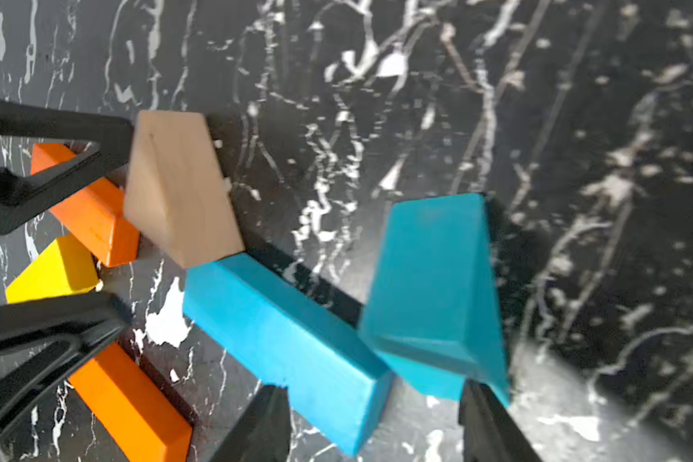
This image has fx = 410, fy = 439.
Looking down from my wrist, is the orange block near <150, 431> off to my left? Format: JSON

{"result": true}

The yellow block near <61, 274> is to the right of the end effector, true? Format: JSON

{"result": false}

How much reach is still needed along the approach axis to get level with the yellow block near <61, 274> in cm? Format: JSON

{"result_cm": 11.2}

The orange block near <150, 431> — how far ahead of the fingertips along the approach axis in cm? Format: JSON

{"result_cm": 5.5}

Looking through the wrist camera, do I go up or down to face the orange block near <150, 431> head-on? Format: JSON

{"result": "down"}

